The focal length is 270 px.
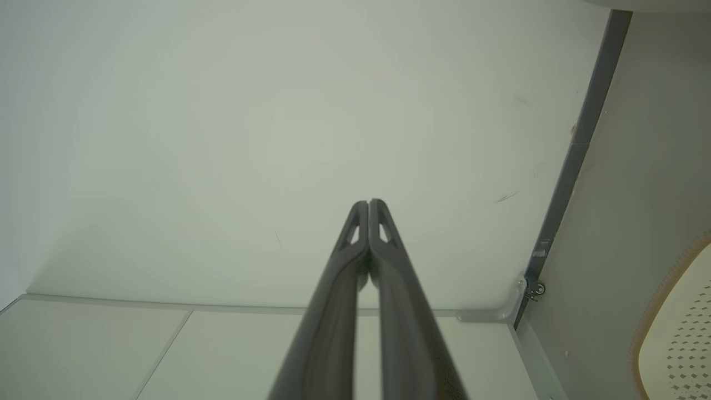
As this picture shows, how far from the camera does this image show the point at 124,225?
2.895 ft

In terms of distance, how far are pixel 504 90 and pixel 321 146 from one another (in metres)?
0.456

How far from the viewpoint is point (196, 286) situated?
101.8 centimetres

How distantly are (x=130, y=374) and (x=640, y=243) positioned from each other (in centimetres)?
137.4

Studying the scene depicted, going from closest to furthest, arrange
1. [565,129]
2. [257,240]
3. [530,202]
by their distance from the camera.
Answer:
[565,129] < [530,202] < [257,240]

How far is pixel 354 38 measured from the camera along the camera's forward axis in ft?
1.923

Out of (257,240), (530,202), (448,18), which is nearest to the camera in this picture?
(448,18)

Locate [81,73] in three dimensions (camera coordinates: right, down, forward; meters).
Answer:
(-0.662, -0.306, 0.638)

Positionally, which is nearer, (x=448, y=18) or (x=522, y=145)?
(x=448, y=18)

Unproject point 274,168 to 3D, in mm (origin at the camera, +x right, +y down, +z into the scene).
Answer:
(-219, -83, 754)

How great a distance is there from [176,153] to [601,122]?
3.522ft

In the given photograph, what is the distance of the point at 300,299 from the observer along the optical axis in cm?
102.0

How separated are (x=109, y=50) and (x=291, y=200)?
0.556 m

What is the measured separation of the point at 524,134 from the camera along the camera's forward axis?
0.677 m

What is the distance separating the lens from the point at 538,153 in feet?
2.301

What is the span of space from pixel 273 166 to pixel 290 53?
0.288 meters

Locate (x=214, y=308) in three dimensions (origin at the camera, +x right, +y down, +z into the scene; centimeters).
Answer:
(-52.8, 41.6, 103.5)

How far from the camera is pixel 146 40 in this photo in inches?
23.61

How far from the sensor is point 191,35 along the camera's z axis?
0.594 metres

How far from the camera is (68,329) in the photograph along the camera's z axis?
93.7 centimetres

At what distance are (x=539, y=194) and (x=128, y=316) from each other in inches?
56.68

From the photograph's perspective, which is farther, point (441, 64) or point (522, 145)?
point (522, 145)

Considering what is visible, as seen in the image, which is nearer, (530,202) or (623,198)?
(623,198)
